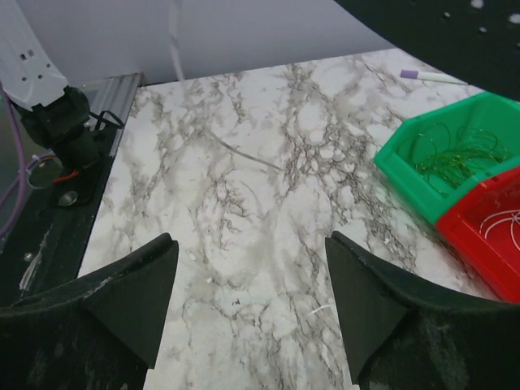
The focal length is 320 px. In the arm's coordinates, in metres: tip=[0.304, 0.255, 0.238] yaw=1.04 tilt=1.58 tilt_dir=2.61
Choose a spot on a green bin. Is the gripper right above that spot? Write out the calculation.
Green bin: pixel (406, 175)
Where the gripper would land: (276, 361)
Gap right in the image ≈ 0.173 m
Gap up in the image ≈ 0.199 m
Image right, in the arm's axes = (cos(yaw), sin(yaw)) = (cos(1.04), sin(1.04)) = (0.506, 0.862)
Image up, in the arm's axes = (-sin(yaw), cos(yaw)) = (-0.862, 0.506)
Move = gap right × image right + gap up × image up = 0.173 × (0.506, 0.862) + 0.199 × (-0.862, 0.506) = (-0.084, 0.250) m
Target = tip + move = (0.304, 0.255) + (-0.084, 0.250) = (0.220, 0.505) m
Distance to move = √((-0.084)² + 0.250²) = 0.264 m
Lined up (within 0.02 m)? 0.264 ≥ 0.02, so no
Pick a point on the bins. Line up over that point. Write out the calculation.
Bins: pixel (434, 172)
Where the gripper would land: (276, 361)
Gap right in the image ≈ 0.229 m
Gap up in the image ≈ 0.233 m
Image right, in the arm's axes = (cos(yaw), sin(yaw)) = (cos(1.04), sin(1.04)) = (0.506, 0.862)
Image up, in the arm's axes = (-sin(yaw), cos(yaw)) = (-0.862, 0.506)
Move = gap right × image right + gap up × image up = 0.229 × (0.506, 0.862) + 0.233 × (-0.862, 0.506) = (-0.085, 0.315) m
Target = tip + move = (0.304, 0.255) + (-0.085, 0.315) = (0.219, 0.570) m
Distance to move = √((-0.085)² + 0.315²) = 0.326 m
Lined up to begin with (within 0.02 m)? 0.326 ≥ 0.02, so no
